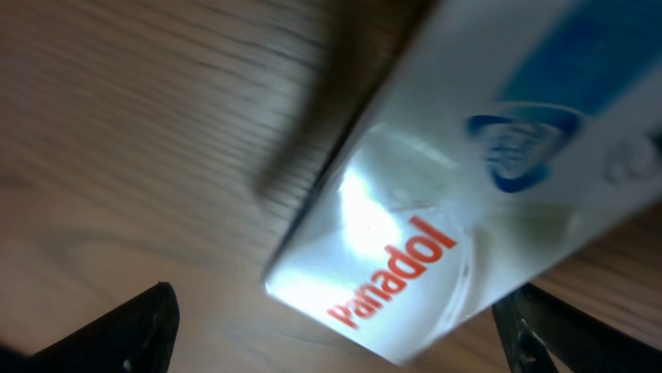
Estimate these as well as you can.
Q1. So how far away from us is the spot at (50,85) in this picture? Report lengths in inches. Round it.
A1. 4

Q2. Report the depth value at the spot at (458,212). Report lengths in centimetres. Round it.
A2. 7

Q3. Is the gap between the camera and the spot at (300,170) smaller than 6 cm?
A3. No

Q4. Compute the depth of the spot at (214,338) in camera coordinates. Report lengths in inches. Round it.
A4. 7

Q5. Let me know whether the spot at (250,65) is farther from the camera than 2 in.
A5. Yes

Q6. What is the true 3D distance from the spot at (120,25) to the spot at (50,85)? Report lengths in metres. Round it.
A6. 0.04

